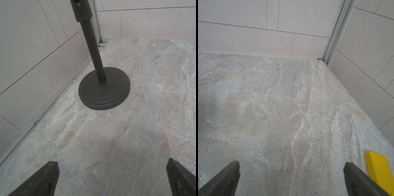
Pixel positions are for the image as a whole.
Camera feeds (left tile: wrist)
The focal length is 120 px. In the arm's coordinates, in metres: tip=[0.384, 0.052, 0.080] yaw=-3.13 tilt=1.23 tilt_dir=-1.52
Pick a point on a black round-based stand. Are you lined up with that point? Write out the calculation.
Black round-based stand: pixel (104, 89)
Spot straight below the gripper: (121, 183)
Gap right in the picture ≈ -0.023 m
Gap up in the picture ≈ 0.142 m
Picture right, in the arm's axes = (cos(yaw), sin(yaw)) = (cos(-3.13), sin(-3.13)) = (-1.000, -0.012)
Picture up, in the arm's axes = (-sin(yaw), cos(yaw)) = (0.012, -1.000)
Move = gap right × picture right + gap up × picture up = -0.023 × (-1.000, -0.012) + 0.142 × (0.012, -1.000) = (0.025, -0.142) m
New position = tip + move = (0.384, 0.052) + (0.025, -0.142) = (0.409, -0.090) m
Length of the move = √(0.025² + (-0.142)²) = 0.144 m
Lined up (within 0.02 m)? 0.144 ≥ 0.02, so no
